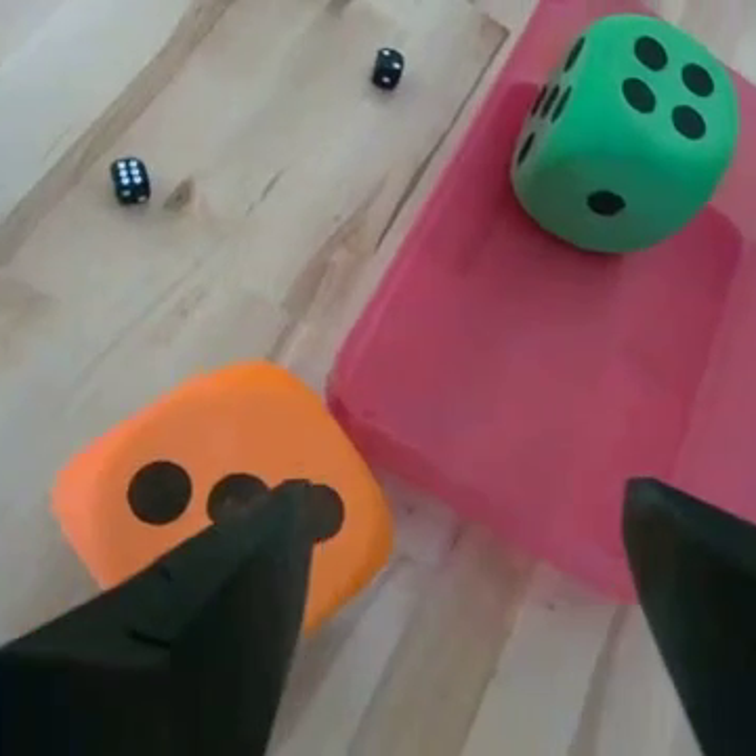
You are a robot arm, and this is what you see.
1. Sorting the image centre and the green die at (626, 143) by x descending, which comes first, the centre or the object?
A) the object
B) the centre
A
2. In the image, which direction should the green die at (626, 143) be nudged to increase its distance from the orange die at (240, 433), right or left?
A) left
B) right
B
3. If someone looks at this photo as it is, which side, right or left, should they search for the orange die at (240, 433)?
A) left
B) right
A
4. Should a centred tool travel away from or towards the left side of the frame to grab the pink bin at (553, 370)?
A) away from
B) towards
A
